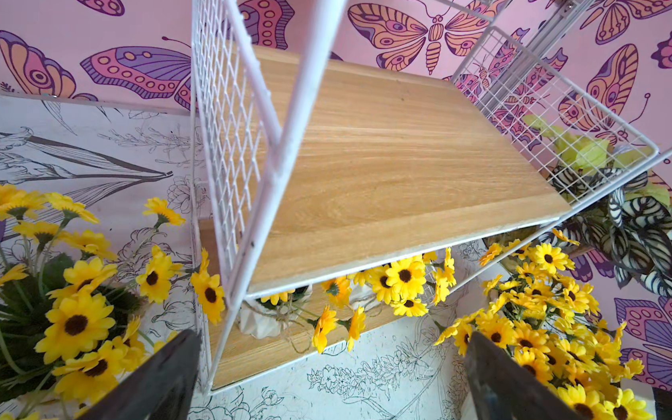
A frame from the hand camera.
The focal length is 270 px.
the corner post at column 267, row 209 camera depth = 6.4 cm.
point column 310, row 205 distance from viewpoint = 14.1 cm.
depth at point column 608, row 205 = 34.6 cm.
